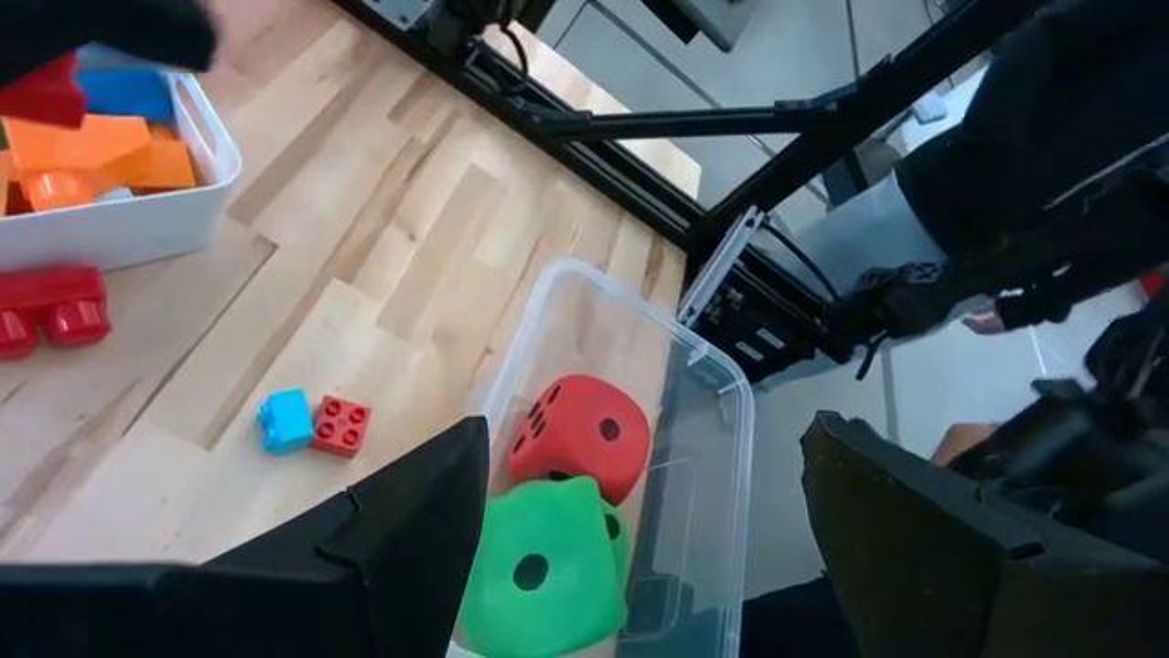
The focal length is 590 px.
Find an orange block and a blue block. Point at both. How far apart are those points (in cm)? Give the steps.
Orange block: at (103, 152), depth ≈ 33.6 cm
Blue block: at (285, 413), depth ≈ 36.4 cm
Offset in the image plane ≈ 17.9 cm
Depth offset = 36.4 - 33.6 = 2.8 cm
Distance = sqrt(offset in the image plane^2 + depth offset^2) = sqrt(17.9^2 + 2.8^2) = 18.1 cm
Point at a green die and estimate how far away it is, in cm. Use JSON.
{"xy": [545, 587], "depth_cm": 28.7}
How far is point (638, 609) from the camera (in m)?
0.452
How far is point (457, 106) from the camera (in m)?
0.613
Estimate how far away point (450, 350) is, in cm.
48.5
